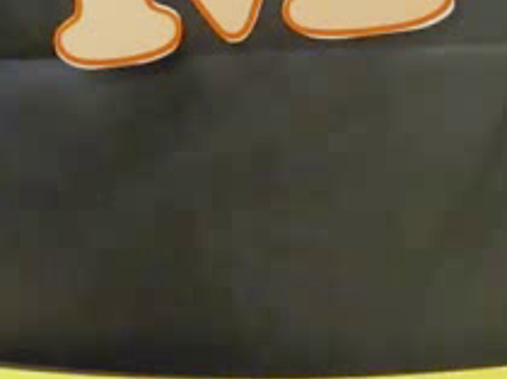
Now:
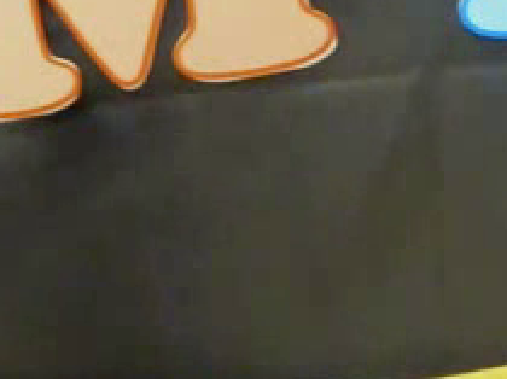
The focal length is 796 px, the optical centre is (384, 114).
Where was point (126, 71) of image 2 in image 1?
[231, 22]
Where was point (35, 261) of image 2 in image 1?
[116, 216]
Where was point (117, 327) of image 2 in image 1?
[199, 291]
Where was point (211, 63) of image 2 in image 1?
[321, 19]
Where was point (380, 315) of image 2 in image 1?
[473, 293]
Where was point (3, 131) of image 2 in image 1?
[95, 79]
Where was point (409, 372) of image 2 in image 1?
[495, 355]
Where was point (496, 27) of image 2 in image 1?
out of view
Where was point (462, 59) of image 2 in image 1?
out of view
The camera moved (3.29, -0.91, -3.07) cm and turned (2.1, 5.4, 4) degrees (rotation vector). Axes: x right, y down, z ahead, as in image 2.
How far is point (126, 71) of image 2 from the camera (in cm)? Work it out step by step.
Match in image 1: (231, 22)
Lens distortion: too large to triangulate
Depth: about 70.2 cm
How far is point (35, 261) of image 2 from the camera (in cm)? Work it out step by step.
Match in image 1: (116, 216)
Lens distortion: too large to triangulate
Depth: about 72.1 cm
